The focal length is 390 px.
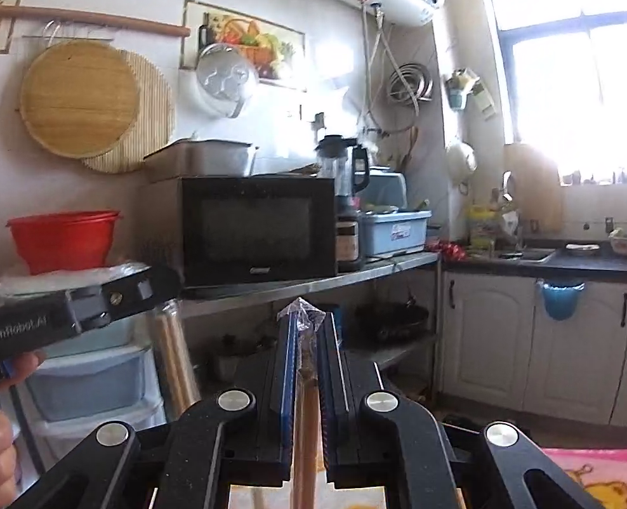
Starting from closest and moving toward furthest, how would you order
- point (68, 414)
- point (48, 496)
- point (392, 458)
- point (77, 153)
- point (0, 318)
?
point (48, 496)
point (392, 458)
point (0, 318)
point (68, 414)
point (77, 153)

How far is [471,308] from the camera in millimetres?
1538

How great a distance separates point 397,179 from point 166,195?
1.08m

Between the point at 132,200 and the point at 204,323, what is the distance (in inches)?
18.61

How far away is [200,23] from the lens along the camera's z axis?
1177mm

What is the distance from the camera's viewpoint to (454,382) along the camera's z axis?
1.62m

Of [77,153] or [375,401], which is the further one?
[77,153]

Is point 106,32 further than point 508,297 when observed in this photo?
No

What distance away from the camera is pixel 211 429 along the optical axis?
0.07 meters

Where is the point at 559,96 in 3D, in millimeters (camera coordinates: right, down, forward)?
(1340, -825, 1675)

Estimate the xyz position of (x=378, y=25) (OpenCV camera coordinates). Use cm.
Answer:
(30.5, -104.4, 154.7)

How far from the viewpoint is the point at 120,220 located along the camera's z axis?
3.450ft

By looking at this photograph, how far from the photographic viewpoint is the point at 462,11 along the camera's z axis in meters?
1.87

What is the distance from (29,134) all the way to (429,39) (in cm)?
186.2

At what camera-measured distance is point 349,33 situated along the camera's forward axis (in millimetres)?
1706

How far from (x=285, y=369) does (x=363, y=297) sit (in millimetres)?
1776

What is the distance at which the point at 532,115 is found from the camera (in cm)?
180.5

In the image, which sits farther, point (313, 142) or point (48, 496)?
point (313, 142)

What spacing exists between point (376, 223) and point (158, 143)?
79.4 cm

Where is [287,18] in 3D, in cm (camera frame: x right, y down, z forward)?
(-10.7, -100.8, 144.8)

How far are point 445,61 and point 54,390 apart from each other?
7.069 feet

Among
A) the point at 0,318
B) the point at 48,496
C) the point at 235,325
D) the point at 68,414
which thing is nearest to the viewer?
the point at 48,496

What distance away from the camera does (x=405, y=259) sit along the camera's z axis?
1448 mm
